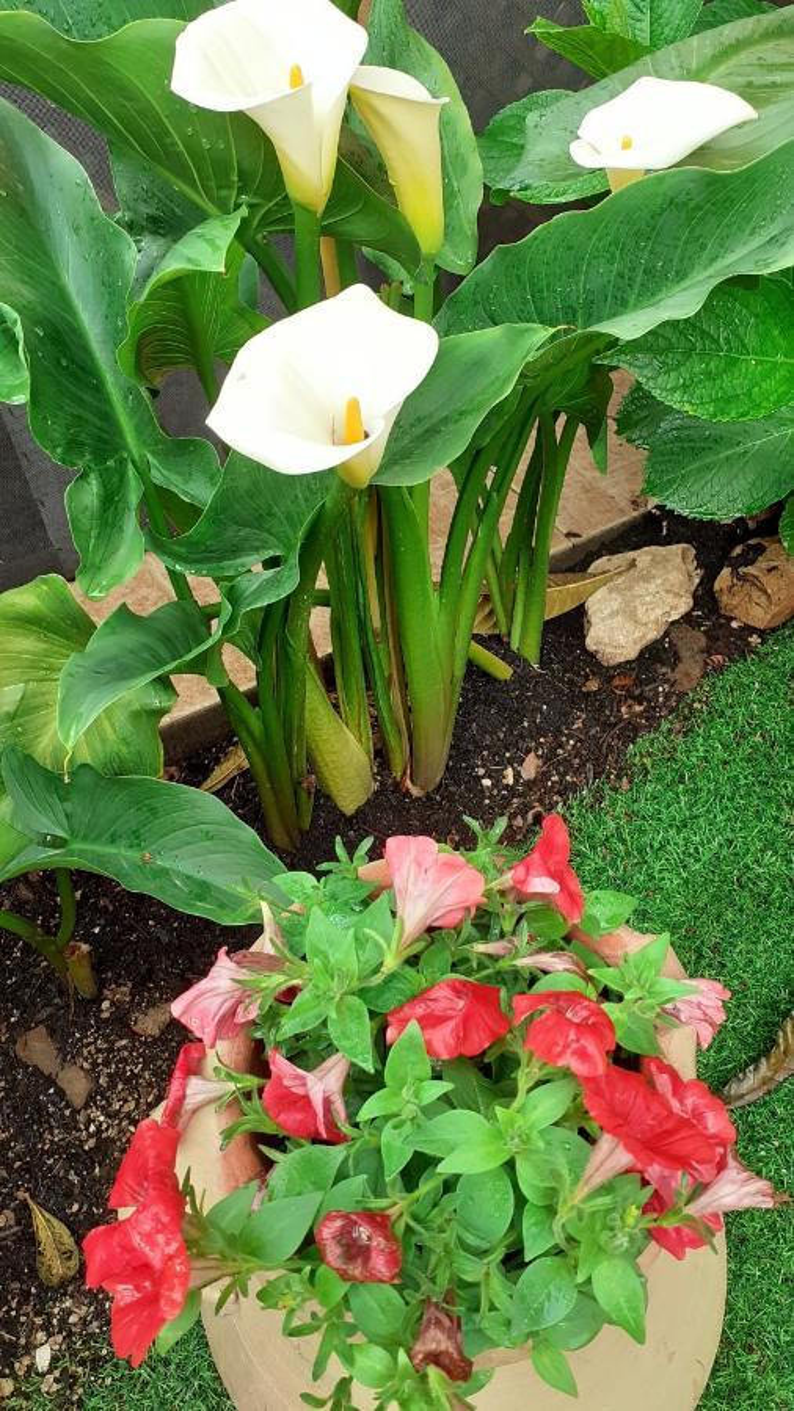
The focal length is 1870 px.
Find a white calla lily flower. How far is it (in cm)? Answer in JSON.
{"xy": [325, 386], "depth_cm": 110.8}
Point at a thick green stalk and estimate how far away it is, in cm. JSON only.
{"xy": [418, 638], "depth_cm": 145.5}
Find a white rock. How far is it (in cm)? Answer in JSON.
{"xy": [639, 599], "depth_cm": 173.6}
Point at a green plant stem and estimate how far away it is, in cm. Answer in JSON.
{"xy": [543, 530], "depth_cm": 161.8}
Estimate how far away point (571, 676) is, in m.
1.723
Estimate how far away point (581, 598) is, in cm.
177.1
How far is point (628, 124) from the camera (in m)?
1.266
